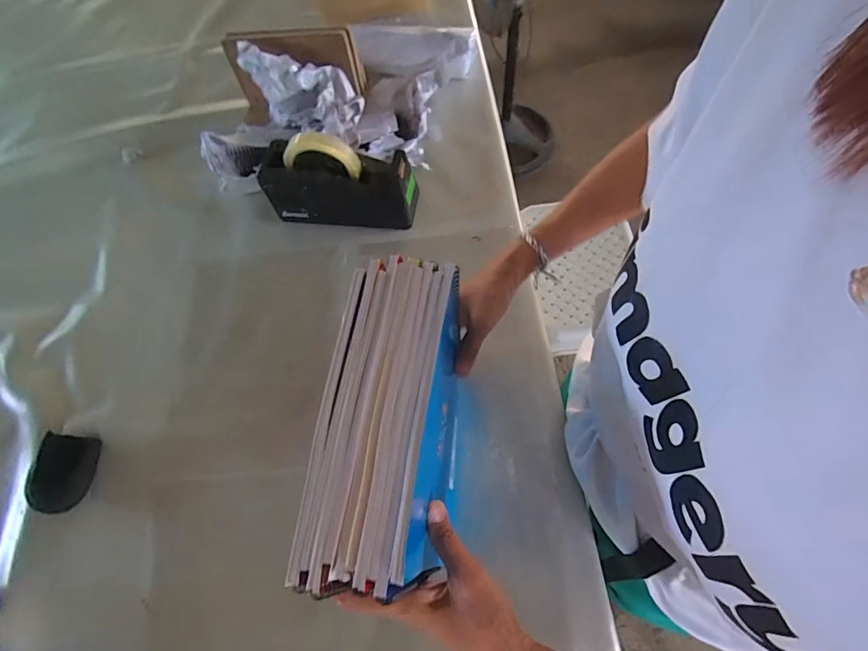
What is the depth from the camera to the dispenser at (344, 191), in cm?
61.5
